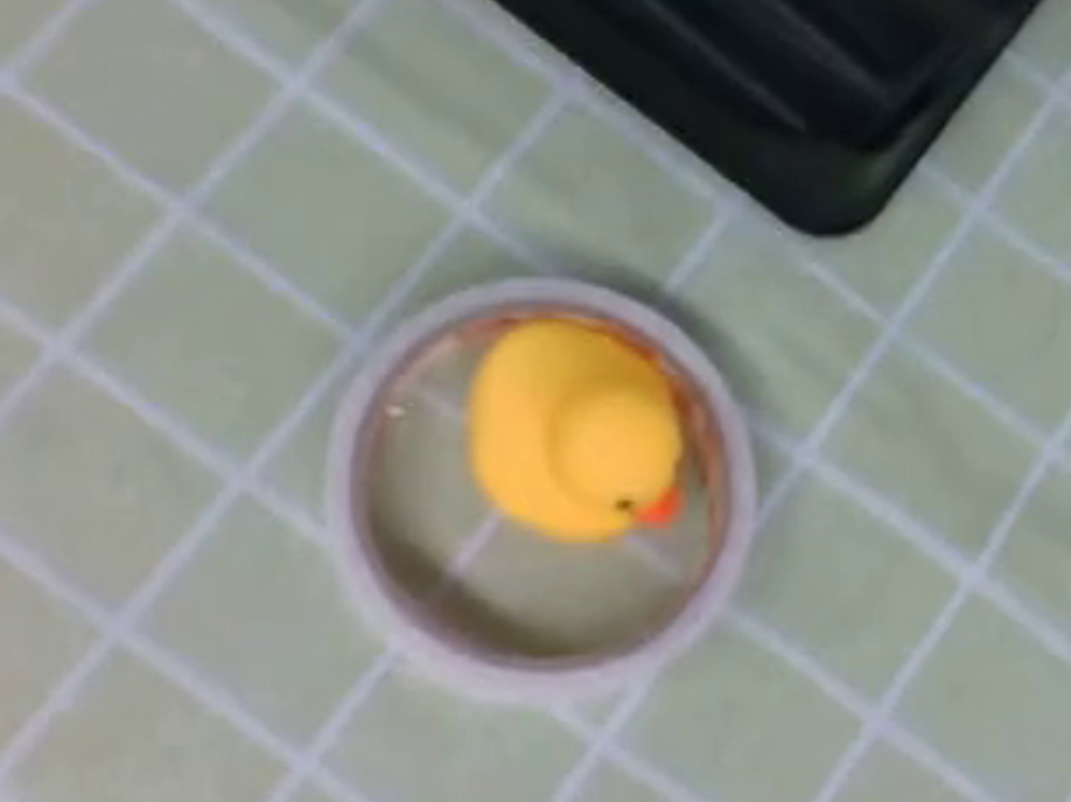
the duck at pixel (572,411)_width - 5 cm
